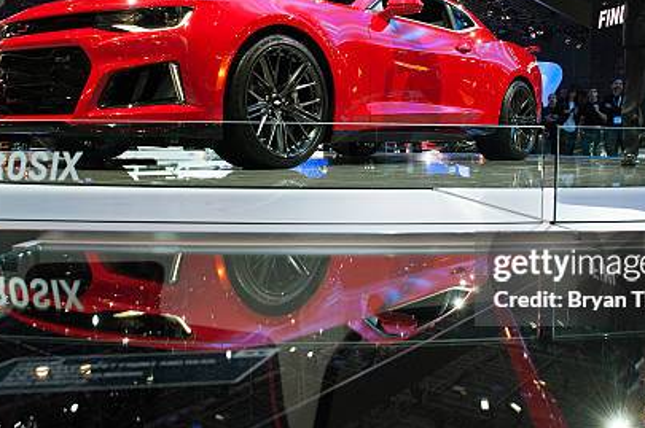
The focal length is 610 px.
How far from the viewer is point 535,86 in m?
5.34

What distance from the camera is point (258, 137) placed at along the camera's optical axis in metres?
2.87

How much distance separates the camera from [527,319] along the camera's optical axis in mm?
1576

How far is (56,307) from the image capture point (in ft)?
5.23

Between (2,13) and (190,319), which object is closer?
(190,319)

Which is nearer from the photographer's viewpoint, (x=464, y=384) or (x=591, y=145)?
(x=464, y=384)

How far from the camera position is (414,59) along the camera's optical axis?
12.6 feet

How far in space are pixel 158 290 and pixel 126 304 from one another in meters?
0.10

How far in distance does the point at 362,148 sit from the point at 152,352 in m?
2.07

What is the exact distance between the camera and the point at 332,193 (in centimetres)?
266

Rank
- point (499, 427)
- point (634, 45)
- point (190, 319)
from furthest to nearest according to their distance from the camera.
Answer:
point (634, 45) > point (190, 319) > point (499, 427)

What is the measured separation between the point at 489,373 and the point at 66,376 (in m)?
0.83

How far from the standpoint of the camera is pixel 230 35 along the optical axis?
2.79m

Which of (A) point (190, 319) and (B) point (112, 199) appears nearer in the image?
(A) point (190, 319)

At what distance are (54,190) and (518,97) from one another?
3757 millimetres

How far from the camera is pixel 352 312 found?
1519 mm

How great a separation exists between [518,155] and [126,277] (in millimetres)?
1532

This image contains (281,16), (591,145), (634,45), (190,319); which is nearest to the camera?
(190,319)

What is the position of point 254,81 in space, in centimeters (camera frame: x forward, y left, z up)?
(297, 33, 64)

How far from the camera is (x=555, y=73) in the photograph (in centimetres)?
1026

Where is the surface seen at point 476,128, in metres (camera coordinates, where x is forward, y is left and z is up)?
(2.02, -0.53, 0.29)

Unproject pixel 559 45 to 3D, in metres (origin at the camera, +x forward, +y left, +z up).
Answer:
(23.31, -9.53, 6.78)

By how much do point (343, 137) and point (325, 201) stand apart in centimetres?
43
